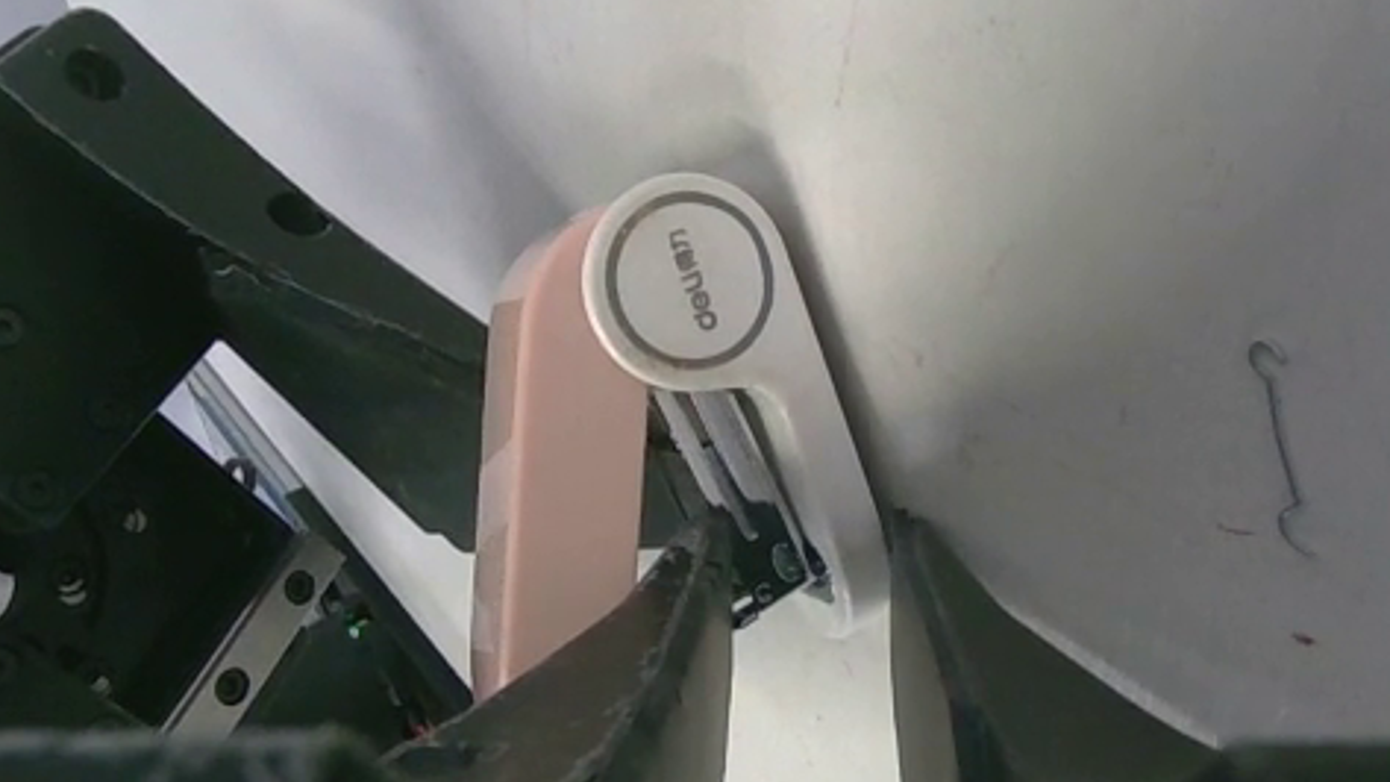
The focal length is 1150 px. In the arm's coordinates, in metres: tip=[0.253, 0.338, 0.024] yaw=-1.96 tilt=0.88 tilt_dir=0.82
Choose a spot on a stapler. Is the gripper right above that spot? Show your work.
Stapler: at (662, 304)
Going straight down, the gripper lands at: (821, 534)
Error right in the image ≈ -0.015 m
Error up in the image ≈ 0.033 m
Image right, in the arm's axes = (cos(yaw), sin(yaw)) = (cos(-1.96), sin(-1.96)) = (-0.379, -0.925)
Image up, in the arm's axes = (-sin(yaw), cos(yaw)) = (0.925, -0.379)
Move = error right × image right + error up × image up = -0.015 × (-0.379, -0.925) + 0.033 × (0.925, -0.379) = (0.036, 0.001) m
Goal = tip + move = (0.253, 0.338) + (0.036, 0.001) = (0.289, 0.339) m
Distance to move = √(0.036² + 0.001²) = 0.036 m
Lined up (within 0.02 m)? 0.036 ≥ 0.02, so no
